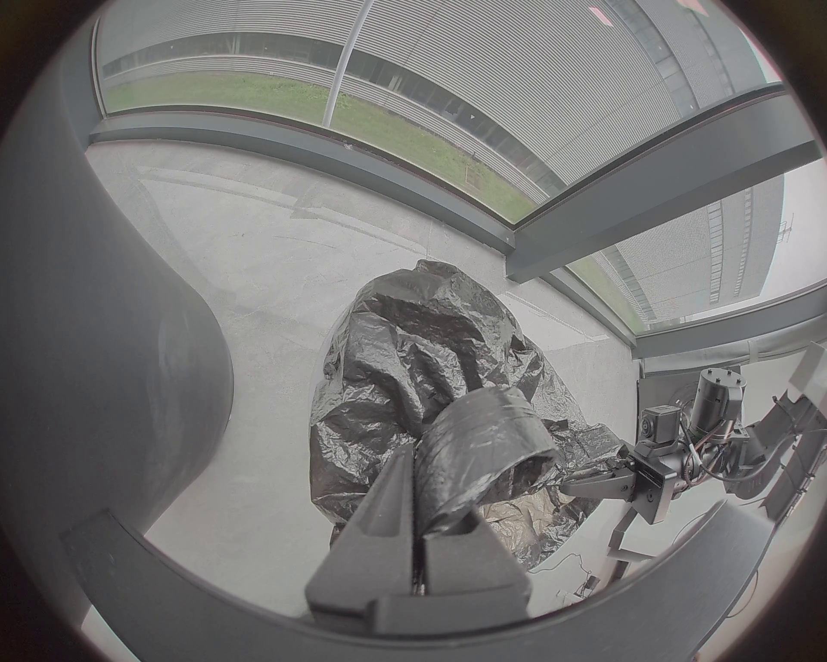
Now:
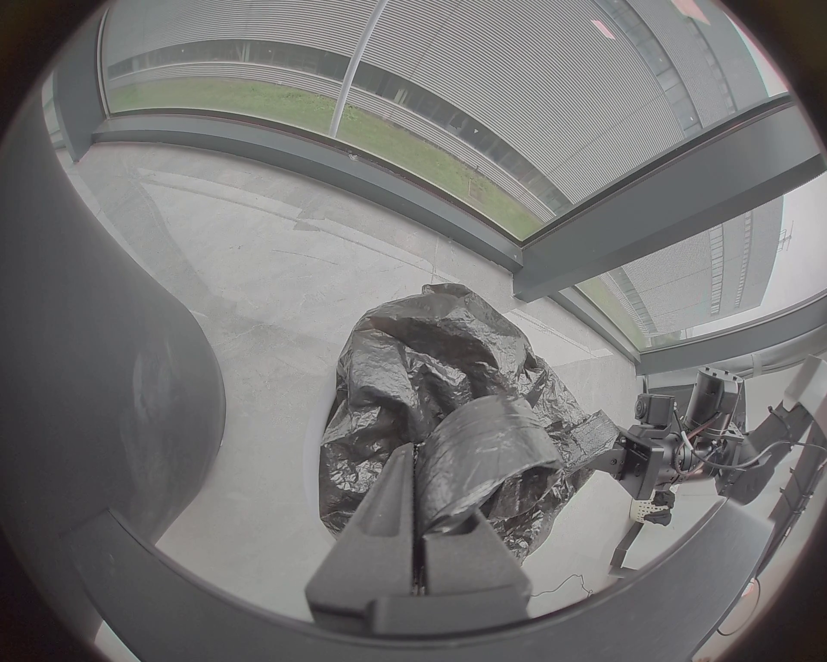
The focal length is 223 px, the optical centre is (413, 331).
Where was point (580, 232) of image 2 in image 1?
[570, 215]
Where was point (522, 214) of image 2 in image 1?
[518, 199]
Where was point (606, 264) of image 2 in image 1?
[598, 243]
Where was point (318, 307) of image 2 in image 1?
[319, 288]
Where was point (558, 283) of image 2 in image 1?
[549, 263]
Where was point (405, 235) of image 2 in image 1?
[400, 220]
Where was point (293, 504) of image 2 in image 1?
[297, 474]
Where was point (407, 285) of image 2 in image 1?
[402, 267]
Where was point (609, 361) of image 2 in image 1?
[605, 345]
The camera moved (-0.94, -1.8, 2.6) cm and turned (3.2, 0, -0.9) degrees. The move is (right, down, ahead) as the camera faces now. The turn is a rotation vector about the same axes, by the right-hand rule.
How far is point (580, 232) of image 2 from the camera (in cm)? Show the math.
Match in image 1: (570, 215)
Lens distortion: too large to triangulate
Depth by eye ≈ 42.2 cm
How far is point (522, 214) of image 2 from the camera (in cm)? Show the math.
Match in image 1: (518, 199)
Lens distortion: too large to triangulate
Depth by eye ≈ 50.8 cm
